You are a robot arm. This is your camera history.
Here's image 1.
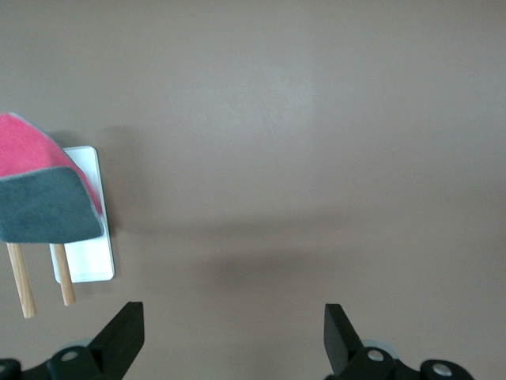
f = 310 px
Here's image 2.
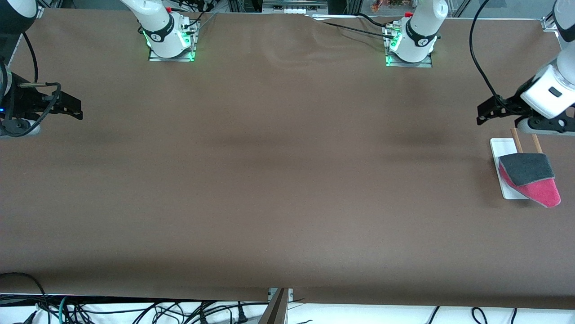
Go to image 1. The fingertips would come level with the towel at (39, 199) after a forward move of 26.1 cm.
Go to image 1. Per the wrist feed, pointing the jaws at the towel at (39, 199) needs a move up.
